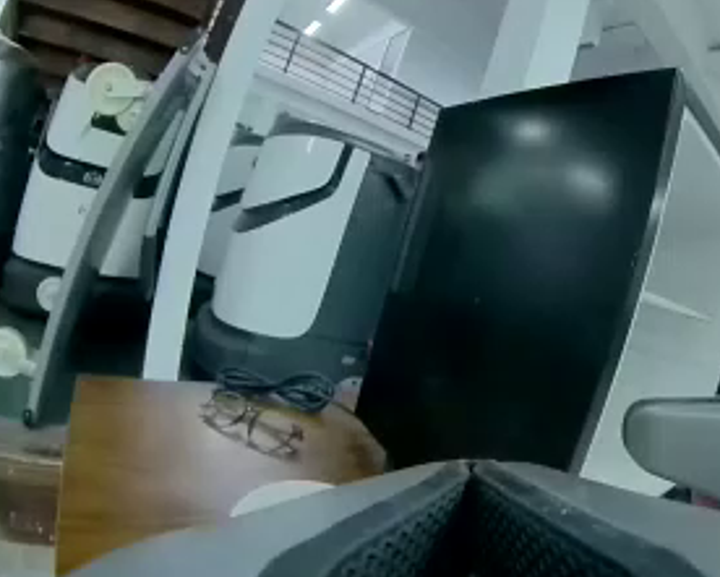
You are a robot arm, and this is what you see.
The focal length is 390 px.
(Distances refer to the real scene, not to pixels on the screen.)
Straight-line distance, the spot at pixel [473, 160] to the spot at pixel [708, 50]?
approximately 3833 mm

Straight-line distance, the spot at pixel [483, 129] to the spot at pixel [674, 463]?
approximately 457 mm

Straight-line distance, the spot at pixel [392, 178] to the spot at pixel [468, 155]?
approximately 1249 mm

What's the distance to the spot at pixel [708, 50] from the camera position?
approximately 2224 mm

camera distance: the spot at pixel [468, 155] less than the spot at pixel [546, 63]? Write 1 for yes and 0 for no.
1

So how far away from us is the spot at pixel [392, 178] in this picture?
approximately 1697 mm

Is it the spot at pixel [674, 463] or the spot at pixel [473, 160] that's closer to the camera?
the spot at pixel [674, 463]

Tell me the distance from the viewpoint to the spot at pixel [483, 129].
approximately 461 mm

